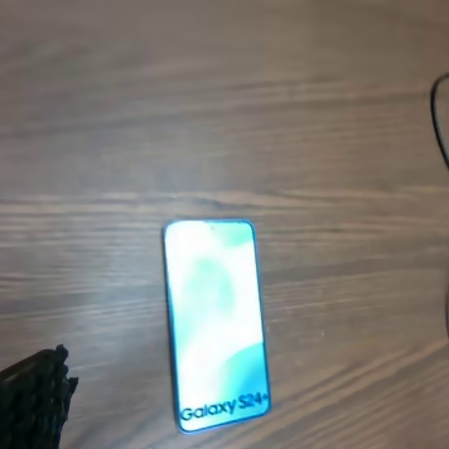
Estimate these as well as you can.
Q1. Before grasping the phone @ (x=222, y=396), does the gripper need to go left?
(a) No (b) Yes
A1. b

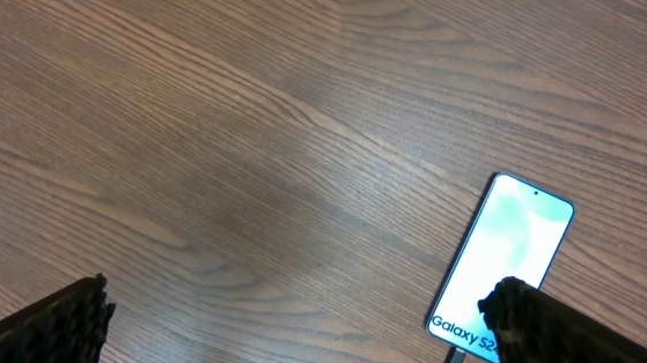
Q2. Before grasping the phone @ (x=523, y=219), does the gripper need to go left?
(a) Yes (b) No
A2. b

